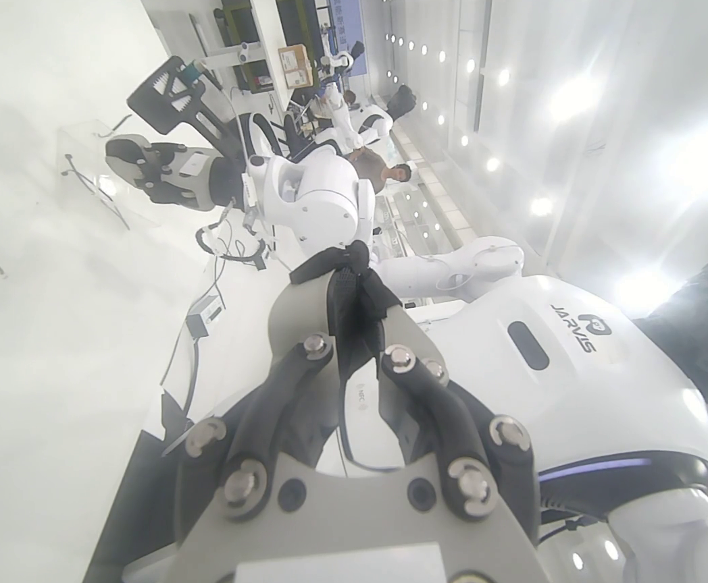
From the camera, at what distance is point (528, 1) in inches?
133.78

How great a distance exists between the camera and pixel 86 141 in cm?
36.3

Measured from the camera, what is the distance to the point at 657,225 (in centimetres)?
276.1

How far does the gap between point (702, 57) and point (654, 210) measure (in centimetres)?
121.8

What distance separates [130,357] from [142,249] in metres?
0.15

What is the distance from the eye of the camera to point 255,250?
2.65 m

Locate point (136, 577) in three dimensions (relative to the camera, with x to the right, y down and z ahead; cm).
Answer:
(-38.8, 51.0, 57.8)

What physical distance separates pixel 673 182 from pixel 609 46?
57.91 inches

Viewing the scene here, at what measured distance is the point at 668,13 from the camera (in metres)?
2.29

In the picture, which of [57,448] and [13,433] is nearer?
[13,433]

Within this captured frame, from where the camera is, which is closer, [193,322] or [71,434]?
[71,434]

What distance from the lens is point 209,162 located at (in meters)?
0.34

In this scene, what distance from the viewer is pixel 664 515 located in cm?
29.4

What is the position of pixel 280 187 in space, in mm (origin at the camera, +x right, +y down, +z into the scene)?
(-84, -122, 348)

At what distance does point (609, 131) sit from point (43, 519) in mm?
4349

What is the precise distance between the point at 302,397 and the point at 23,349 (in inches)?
12.81

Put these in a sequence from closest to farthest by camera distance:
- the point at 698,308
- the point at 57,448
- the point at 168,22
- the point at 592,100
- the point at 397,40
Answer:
1. the point at 57,448
2. the point at 698,308
3. the point at 168,22
4. the point at 592,100
5. the point at 397,40

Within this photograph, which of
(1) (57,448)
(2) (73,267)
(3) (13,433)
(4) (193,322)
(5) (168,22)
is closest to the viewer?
(3) (13,433)

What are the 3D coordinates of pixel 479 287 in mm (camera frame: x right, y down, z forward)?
(221, -8, 514)

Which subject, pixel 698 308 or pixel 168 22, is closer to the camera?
pixel 698 308

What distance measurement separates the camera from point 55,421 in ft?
0.94

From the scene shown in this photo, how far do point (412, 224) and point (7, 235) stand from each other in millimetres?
5138

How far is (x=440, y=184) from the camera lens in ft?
18.19
